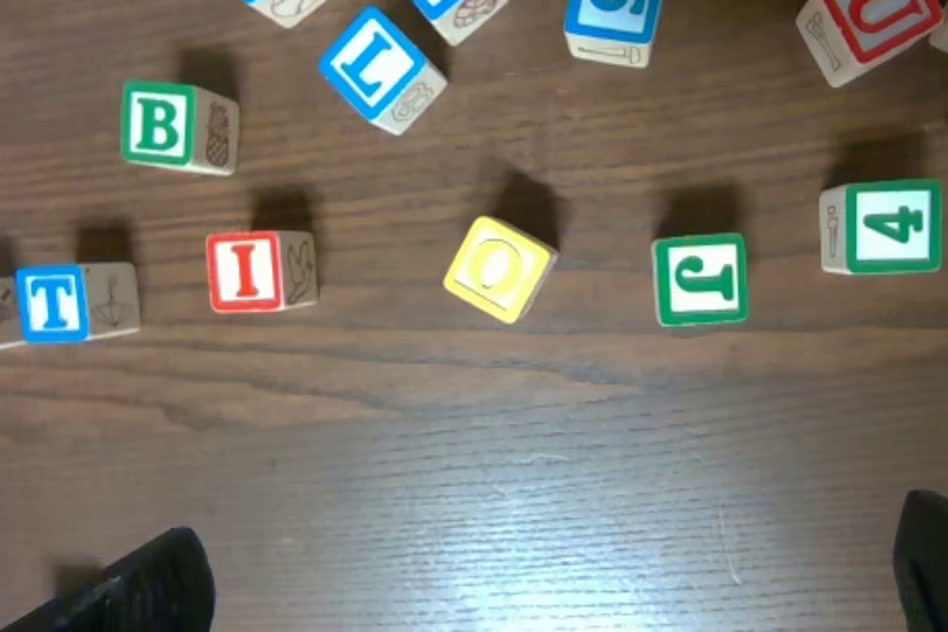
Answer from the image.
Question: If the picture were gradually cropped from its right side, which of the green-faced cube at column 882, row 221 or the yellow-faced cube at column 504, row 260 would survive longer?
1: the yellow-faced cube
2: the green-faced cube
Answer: 1

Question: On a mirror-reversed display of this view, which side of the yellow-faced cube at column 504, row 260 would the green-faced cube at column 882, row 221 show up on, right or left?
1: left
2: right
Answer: 1

